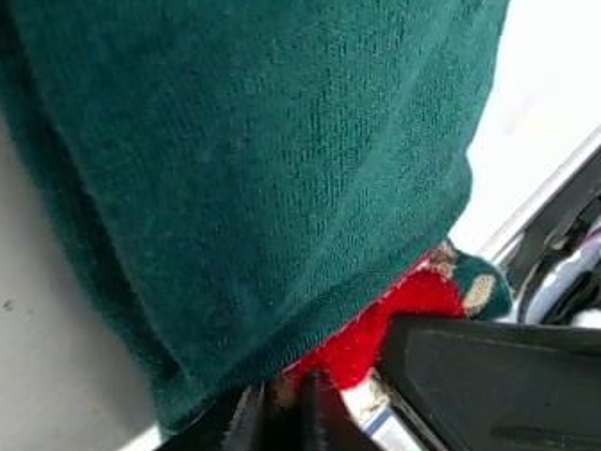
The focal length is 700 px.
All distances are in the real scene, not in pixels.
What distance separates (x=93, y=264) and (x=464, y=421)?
0.092m

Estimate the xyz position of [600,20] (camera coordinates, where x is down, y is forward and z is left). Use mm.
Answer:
(-58, 203, -86)

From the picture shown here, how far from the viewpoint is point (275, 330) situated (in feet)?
0.390

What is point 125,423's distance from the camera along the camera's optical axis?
12.5cm

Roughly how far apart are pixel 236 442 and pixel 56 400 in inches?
1.11

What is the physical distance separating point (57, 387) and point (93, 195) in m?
0.039

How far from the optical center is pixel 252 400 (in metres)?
0.121

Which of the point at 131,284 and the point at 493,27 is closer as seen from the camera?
the point at 131,284

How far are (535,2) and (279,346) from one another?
0.095m

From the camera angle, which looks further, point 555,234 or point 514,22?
point 555,234

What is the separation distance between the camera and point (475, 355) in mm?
150

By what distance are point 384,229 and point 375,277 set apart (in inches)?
0.43

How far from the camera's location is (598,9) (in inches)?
7.76

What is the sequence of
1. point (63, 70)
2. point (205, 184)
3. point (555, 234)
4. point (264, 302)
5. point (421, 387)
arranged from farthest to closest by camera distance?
point (555, 234) > point (421, 387) > point (264, 302) > point (205, 184) > point (63, 70)

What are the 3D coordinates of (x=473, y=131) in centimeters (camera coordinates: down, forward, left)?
(-1.8, 13.4, -3.3)

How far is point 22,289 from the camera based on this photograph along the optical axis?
0.083m

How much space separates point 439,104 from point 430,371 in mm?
60

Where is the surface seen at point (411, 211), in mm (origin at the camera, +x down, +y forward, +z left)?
(-2, 131, -21)

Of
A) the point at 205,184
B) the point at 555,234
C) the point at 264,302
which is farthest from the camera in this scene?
the point at 555,234

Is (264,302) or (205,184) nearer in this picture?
(205,184)

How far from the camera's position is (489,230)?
26.5 centimetres

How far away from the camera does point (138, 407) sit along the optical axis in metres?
0.125

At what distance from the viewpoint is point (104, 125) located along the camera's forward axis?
72mm
